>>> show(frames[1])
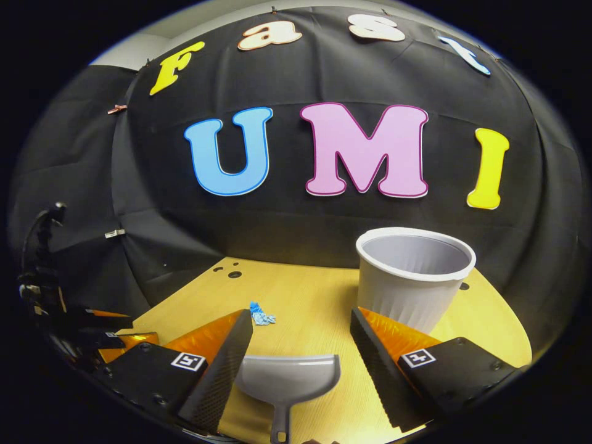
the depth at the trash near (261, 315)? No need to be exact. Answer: Looks like 431 millimeters.
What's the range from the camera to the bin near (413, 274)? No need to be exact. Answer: 213 millimeters.
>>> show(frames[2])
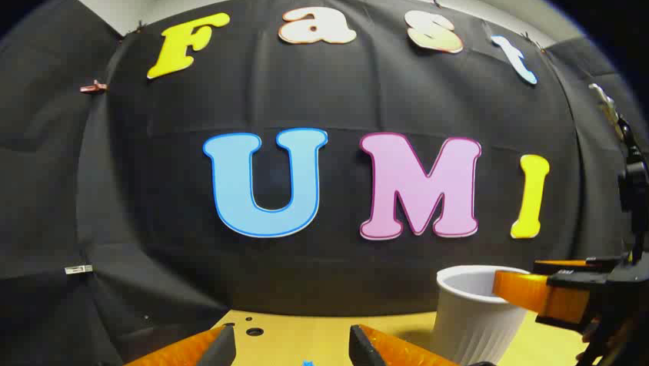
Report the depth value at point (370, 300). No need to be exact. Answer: Roughly 656 millimeters from the viewpoint.
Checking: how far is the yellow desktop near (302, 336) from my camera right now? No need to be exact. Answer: The depth is 559 millimeters.
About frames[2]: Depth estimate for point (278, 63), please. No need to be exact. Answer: It's 657 millimeters away.
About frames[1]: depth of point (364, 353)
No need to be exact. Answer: I'd say 93 millimeters.
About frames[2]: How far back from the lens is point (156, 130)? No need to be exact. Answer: It's about 648 millimeters away.
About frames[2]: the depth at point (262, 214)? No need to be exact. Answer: Close to 623 millimeters.
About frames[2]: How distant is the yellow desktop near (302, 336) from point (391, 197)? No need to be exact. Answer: Best guess: 499 millimeters.
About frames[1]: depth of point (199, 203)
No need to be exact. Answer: Looks like 673 millimeters.
